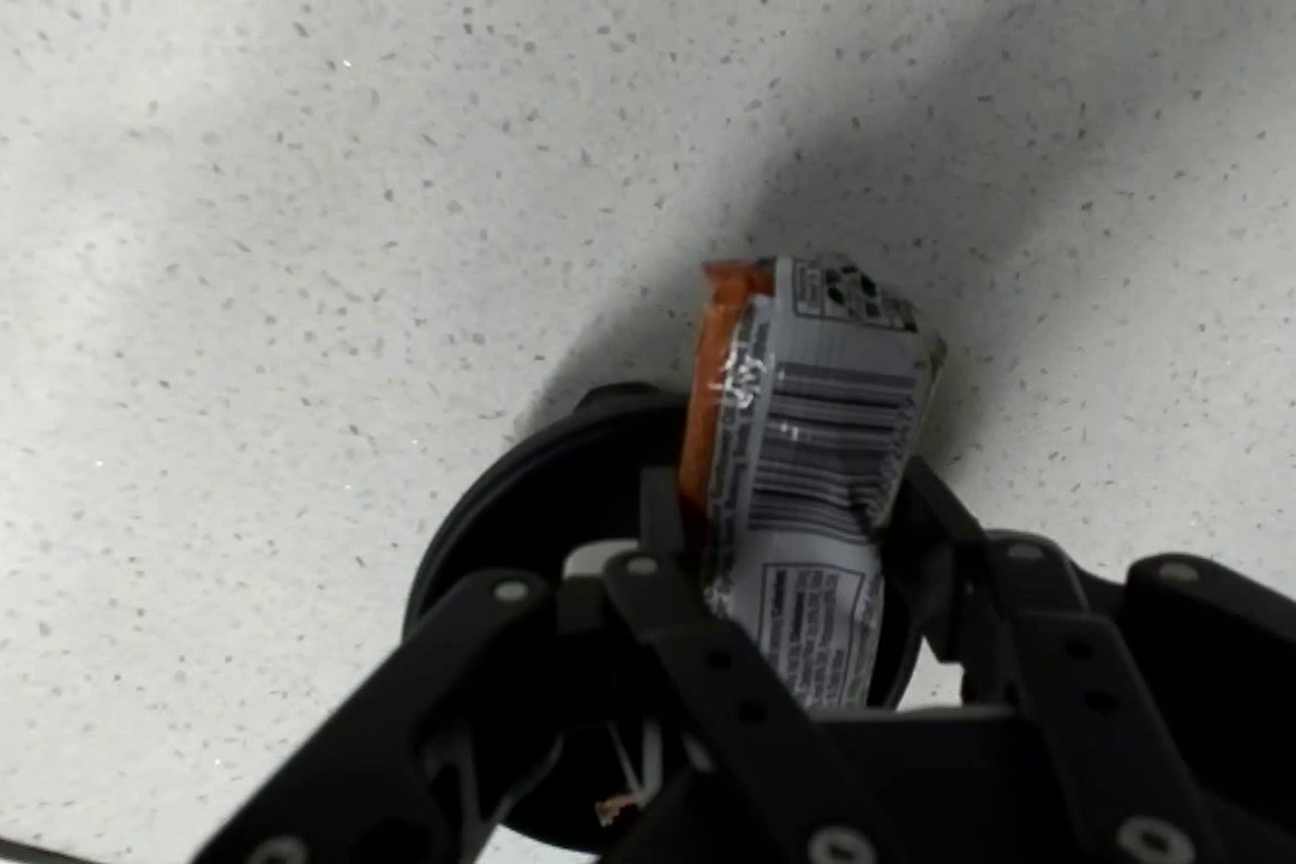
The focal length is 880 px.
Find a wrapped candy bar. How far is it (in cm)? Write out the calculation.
Position in the image: (814, 445)
Edge pixels: (682, 459), (895, 495)
Apparent size = √((895 − 682)² + (495 − 459)²) = 216 px
Real size ≈ 3.7 cm
Depth = focal length × real size / apparent size = 880 × 3.7 / 216 = 15.1 cm
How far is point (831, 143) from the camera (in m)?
0.23
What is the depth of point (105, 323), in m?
0.21
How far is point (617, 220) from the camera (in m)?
0.22
